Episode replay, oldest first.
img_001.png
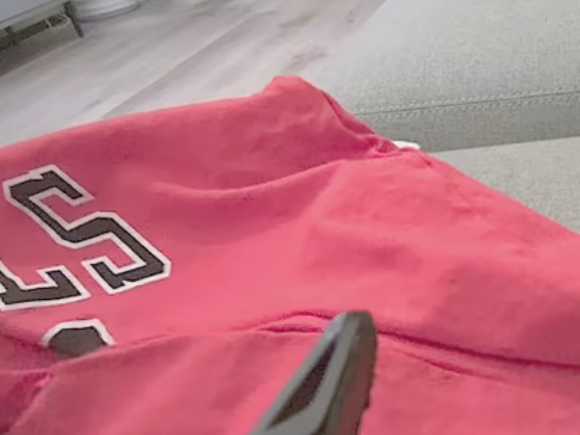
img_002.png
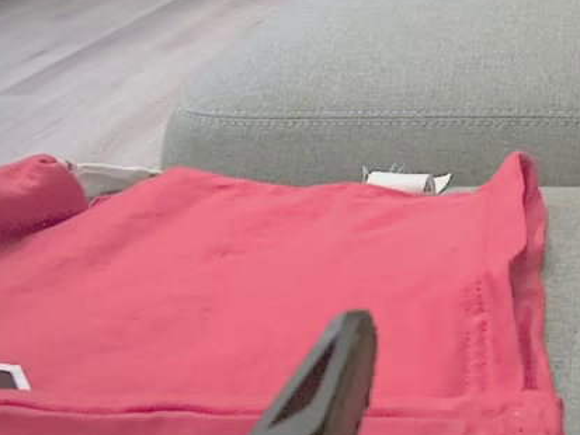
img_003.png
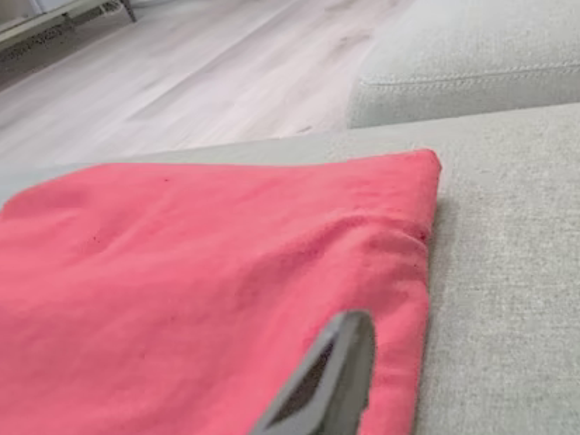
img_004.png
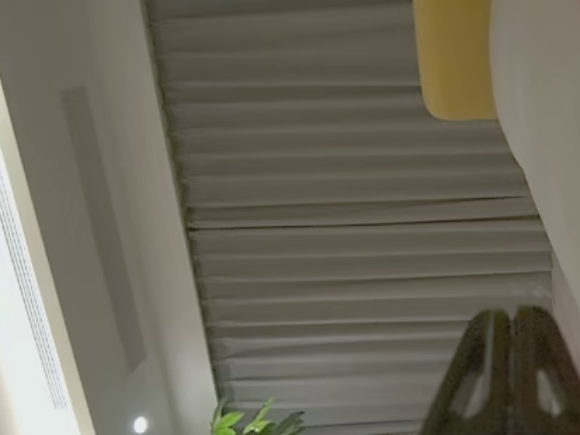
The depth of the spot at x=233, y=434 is 360.1cm.
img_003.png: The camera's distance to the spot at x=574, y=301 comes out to 21.7cm.
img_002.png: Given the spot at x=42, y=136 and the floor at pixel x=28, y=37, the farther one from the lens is the floor at pixel x=28, y=37.
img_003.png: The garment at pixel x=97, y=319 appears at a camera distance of 23.9cm.
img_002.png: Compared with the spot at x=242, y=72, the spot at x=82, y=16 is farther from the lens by 182.3cm.
